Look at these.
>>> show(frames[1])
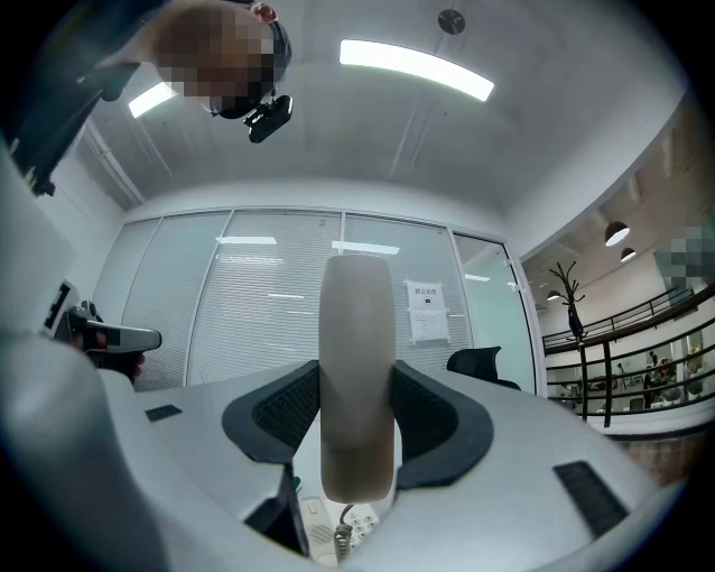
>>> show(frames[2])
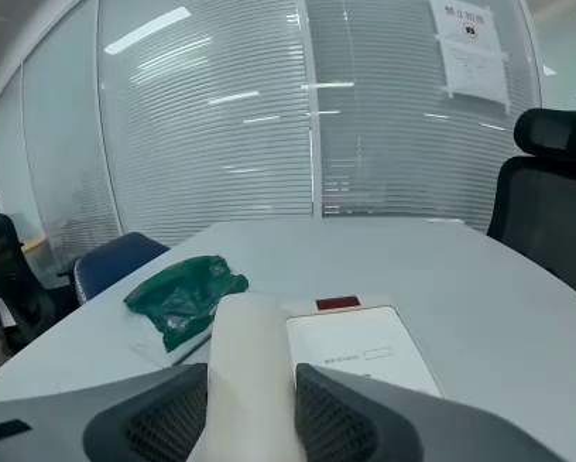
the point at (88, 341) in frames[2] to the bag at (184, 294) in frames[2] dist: 17 centimetres
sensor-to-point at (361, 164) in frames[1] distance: 179 centimetres
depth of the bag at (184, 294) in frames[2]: 22 centimetres
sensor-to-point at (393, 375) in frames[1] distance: 9 centimetres
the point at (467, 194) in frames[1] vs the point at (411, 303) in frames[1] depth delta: 68 centimetres
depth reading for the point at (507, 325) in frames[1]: 132 centimetres
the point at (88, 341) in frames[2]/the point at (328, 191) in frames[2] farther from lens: the point at (328, 191) in frames[2]
